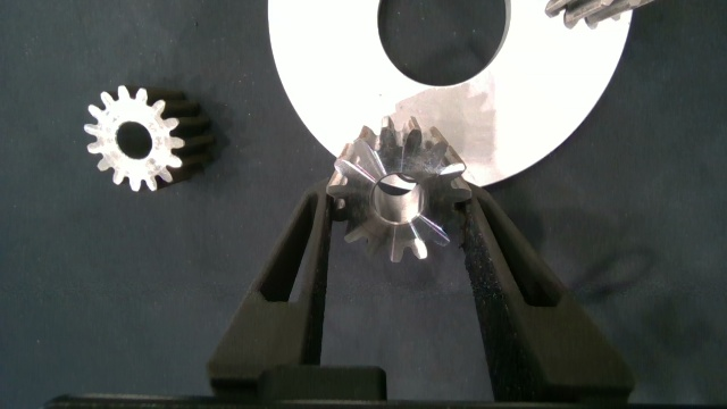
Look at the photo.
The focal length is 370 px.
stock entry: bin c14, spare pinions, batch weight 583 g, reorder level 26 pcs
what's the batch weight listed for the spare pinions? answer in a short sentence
the batch weight is listed as 583 g.
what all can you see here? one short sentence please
there are some silver gears, a pale disc with a round hole in it and a black gripper on a dark surface.
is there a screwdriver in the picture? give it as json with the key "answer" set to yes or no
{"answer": "no"}
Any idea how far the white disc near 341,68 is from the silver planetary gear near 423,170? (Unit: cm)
Approximately 6.9 cm.
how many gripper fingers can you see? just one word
two
